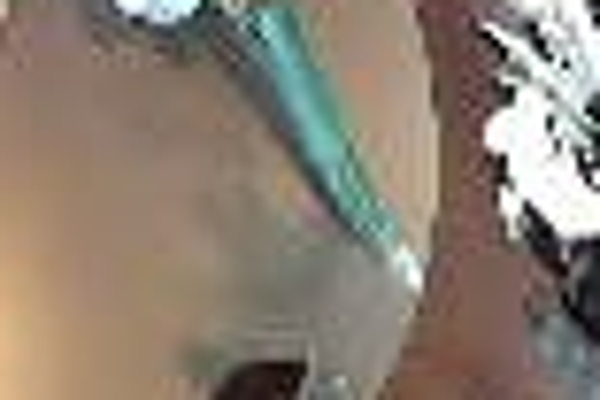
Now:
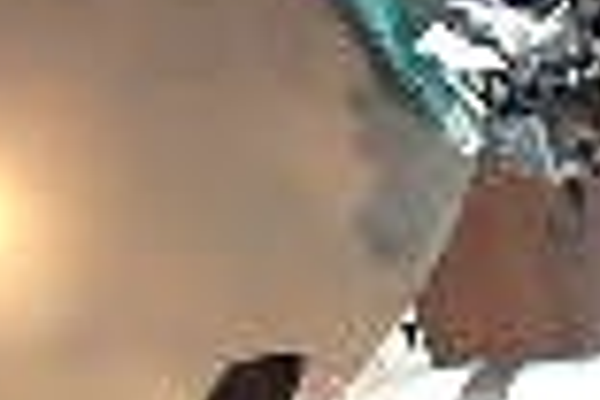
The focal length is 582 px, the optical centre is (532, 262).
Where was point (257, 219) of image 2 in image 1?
[203, 348]
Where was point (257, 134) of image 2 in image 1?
[205, 266]
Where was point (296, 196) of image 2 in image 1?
[241, 327]
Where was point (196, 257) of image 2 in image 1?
[142, 382]
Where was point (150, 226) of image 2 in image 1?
[99, 349]
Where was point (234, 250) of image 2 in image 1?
[180, 377]
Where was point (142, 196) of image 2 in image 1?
[93, 319]
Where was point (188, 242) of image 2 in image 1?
[135, 367]
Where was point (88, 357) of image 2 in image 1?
out of view
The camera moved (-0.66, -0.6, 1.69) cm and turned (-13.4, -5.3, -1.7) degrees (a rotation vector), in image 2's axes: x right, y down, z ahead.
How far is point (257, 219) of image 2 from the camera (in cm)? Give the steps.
Same point in image 1: (203, 348)
Lens distortion: too large to triangulate
Depth by eye ≈ 33.4 cm
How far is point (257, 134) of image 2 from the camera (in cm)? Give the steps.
Same point in image 1: (205, 266)
Lens distortion: too large to triangulate
Depth by eye ≈ 33.7 cm
